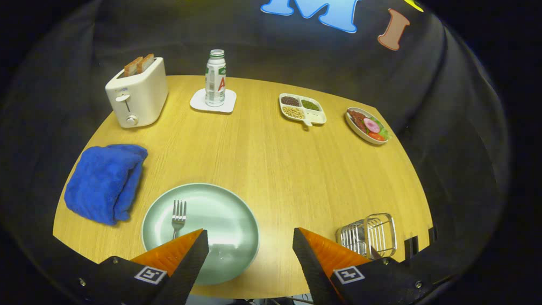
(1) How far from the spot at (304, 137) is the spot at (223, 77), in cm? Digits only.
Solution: 30.1
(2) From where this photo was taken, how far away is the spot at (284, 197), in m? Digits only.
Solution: 0.354
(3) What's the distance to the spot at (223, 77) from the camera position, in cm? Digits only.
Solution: 43.1
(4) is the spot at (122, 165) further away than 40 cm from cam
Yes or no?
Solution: No.
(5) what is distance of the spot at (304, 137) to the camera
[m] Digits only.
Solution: 0.494
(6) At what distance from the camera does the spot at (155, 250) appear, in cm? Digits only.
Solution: 8.0
